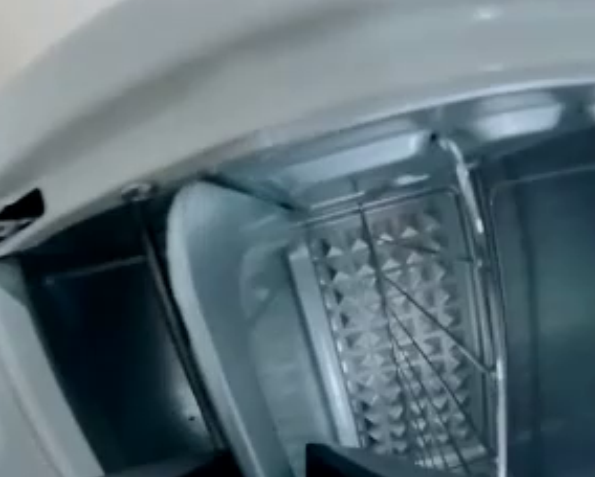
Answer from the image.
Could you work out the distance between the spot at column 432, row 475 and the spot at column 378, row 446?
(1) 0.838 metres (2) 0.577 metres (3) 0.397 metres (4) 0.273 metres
(4)
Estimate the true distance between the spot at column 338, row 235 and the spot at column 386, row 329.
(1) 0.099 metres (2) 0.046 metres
(1)
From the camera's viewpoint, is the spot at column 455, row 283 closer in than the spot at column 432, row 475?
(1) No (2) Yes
(1)
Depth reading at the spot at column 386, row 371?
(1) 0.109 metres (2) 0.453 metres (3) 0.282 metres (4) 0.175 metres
(3)
